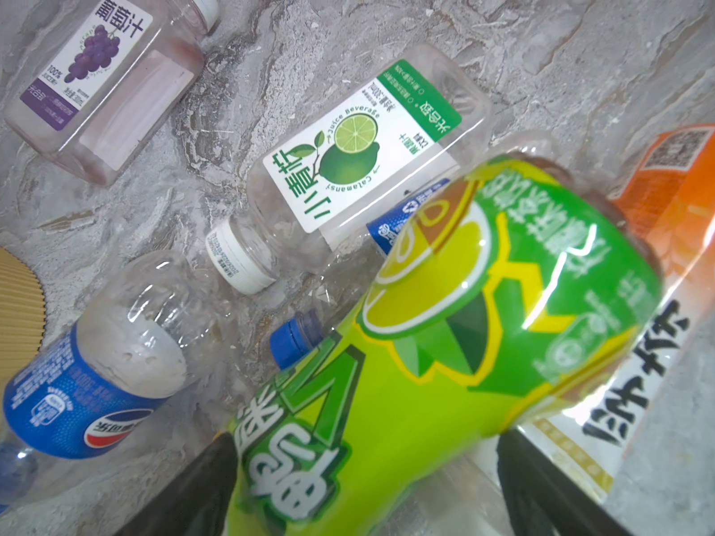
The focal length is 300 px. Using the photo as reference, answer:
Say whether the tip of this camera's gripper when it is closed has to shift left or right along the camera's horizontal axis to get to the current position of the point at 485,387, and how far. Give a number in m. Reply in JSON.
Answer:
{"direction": "right", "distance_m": 0.028}

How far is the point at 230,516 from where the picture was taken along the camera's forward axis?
8.5 centimetres

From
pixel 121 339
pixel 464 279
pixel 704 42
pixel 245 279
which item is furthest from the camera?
pixel 704 42

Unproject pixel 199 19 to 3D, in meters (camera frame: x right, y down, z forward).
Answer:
(-0.116, -0.172, 0.232)

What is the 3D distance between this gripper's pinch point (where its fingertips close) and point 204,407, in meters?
0.129

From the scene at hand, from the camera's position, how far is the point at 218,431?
6.85 inches

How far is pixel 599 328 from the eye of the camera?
0.064 meters

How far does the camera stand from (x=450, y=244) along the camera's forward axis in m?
0.074

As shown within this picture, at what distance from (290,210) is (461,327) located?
0.353 feet

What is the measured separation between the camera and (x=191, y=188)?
0.219m

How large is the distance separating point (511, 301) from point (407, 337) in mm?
26

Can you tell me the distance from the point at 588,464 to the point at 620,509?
62mm

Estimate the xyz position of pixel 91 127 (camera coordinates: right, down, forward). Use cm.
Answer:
(-17.0, -8.5, 20.1)

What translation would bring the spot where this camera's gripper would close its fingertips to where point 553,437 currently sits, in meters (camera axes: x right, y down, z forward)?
(0.069, 0.004, 0.012)

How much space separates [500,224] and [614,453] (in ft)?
0.320

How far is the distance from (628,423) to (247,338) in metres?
0.183

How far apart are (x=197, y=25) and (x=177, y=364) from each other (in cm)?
23.6

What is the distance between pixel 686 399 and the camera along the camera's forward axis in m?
0.137

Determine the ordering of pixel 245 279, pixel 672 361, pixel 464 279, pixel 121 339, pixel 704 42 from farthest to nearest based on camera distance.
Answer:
pixel 704 42
pixel 245 279
pixel 121 339
pixel 672 361
pixel 464 279

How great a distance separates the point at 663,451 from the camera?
0.439 feet

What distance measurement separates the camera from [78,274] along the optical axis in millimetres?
219

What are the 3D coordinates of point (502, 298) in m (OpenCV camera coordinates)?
(0.033, 0.007, 0.067)

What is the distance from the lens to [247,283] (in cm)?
16.0

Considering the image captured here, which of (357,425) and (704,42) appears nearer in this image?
(357,425)

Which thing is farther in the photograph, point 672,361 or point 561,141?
point 561,141

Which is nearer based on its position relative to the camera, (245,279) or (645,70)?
(245,279)

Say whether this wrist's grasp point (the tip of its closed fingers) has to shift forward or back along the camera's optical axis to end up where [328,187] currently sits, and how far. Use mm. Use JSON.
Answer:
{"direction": "forward", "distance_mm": 59}
